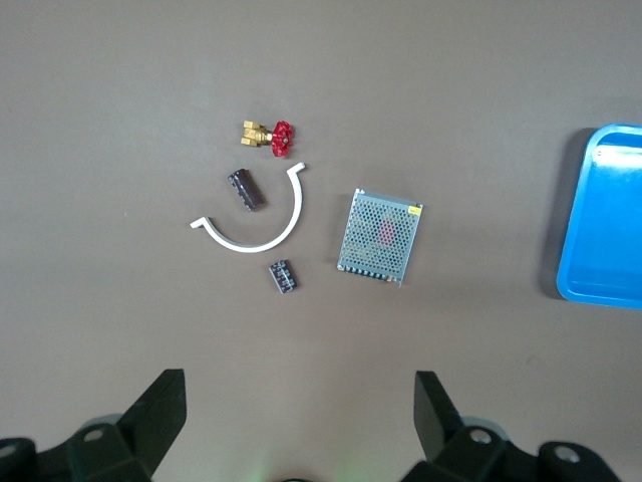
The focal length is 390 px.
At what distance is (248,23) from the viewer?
56.6cm

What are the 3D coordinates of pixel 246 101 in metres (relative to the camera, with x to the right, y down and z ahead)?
(-0.118, -0.216, 0.586)

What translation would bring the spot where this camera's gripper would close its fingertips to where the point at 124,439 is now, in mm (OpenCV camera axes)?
(-47, -6, -54)

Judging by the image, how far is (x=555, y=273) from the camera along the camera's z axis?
0.61 meters

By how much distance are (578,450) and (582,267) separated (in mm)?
616

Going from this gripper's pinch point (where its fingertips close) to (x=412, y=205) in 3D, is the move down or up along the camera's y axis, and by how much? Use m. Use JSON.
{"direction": "up", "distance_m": 0.120}

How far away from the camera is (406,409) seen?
665mm

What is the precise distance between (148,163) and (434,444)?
60.8 cm

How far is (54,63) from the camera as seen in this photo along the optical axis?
0.59 meters

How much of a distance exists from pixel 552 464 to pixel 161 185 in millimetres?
626

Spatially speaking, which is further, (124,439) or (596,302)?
(596,302)

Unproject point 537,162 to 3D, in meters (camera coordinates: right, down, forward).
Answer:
(0.323, -0.126, 0.585)

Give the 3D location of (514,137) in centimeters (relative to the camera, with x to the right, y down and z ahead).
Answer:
(28.5, -16.2, 58.0)

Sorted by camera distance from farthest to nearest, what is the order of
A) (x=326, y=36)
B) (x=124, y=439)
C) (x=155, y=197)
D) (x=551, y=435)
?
(x=551, y=435) > (x=155, y=197) > (x=326, y=36) > (x=124, y=439)

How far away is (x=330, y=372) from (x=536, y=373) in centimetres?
34.4

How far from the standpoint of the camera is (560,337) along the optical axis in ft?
2.07

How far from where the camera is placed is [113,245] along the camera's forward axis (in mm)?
635

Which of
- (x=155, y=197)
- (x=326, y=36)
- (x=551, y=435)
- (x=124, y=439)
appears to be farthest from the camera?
(x=551, y=435)

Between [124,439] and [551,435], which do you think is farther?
[551,435]

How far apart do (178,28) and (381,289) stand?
0.50 m

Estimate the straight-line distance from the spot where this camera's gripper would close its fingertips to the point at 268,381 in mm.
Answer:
537

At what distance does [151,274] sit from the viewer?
0.64 metres

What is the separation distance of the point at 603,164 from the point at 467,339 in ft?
1.11

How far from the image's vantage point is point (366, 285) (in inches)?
24.80

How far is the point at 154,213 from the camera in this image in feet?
2.04

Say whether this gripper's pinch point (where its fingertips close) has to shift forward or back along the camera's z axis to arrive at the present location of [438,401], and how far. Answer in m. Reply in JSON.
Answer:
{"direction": "back", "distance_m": 0.040}

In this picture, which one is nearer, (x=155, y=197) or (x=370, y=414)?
(x=155, y=197)
